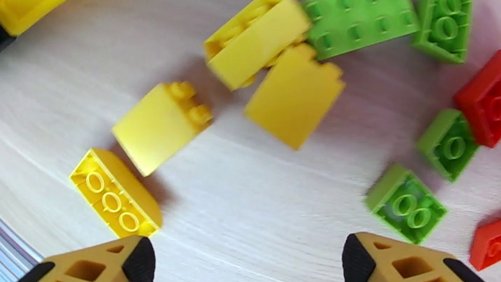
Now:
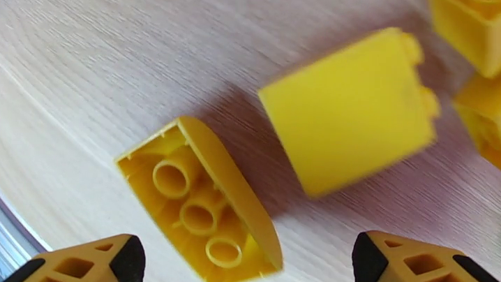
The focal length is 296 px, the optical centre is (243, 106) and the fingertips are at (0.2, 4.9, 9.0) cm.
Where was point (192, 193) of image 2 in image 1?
[106, 188]
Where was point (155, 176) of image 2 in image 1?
[88, 181]
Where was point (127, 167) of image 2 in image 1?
[75, 179]
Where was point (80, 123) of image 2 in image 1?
[54, 165]
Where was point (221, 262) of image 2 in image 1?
[129, 229]
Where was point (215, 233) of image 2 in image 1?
[122, 210]
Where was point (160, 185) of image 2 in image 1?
[91, 186]
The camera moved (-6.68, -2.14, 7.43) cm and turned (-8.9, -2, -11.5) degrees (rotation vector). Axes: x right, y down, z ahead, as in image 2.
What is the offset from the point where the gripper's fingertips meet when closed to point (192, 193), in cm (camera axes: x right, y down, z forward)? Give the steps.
In image 1: (106, 188)
Lens distortion: too large to triangulate
Estimated depth ≈ 9.4 cm
Right of the camera ≈ -1.7 cm
Down from the camera ≈ 2.9 cm
Offset = (right, down, depth) - fingertips = (-1.7, 2.9, 9.4) - (0.2, 4.9, 9.0) = (-1.9, -2.0, 0.4) cm
Is that point where the fingertips would close? maybe
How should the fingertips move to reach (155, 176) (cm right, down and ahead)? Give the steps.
In image 1: (88, 181)
Lens distortion: too large to triangulate
Estimated depth ≈ 9.2 cm
Right of the camera ≈ -2.9 cm
Down from the camera ≈ 2.3 cm
Offset = (right, down, depth) - fingertips = (-2.9, 2.3, 9.2) - (0.2, 4.9, 9.0) = (-3.1, -2.6, 0.2) cm
Is that point where the fingertips would close? no
